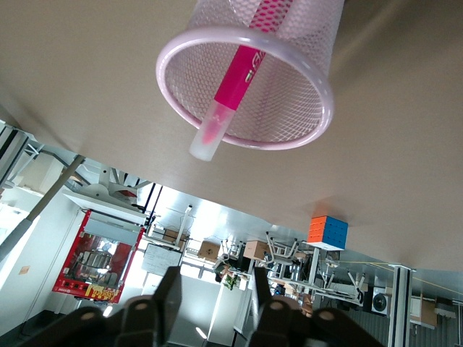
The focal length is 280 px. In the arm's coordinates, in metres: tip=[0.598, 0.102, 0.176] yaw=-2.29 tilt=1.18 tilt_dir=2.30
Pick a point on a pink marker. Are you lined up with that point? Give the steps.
Pink marker: at (235, 90)
Where the gripper would land if lowered vertically: (281, 45)
Error right in the image ≈ -0.014 m
Error up in the image ≈ 0.051 m, ignoring height (the point only appears below the landing spot because of the viewpoint)
Image right, in the arm's axes = (cos(yaw), sin(yaw)) = (cos(-2.29), sin(-2.29)) = (-0.659, -0.752)
Image up, in the arm's axes = (-sin(yaw), cos(yaw)) = (0.752, -0.659)
Move = error right × image right + error up × image up = -0.014 × (-0.659, -0.752) + 0.051 × (0.752, -0.659) = (0.048, -0.023) m
Goal = tip + move = (0.598, 0.102) + (0.048, -0.023) = (0.646, 0.079) m
Distance to move = √(0.048² + (-0.023)²) = 0.053 m
Lined up (within 0.02 m)? 0.053 ≥ 0.02, so no
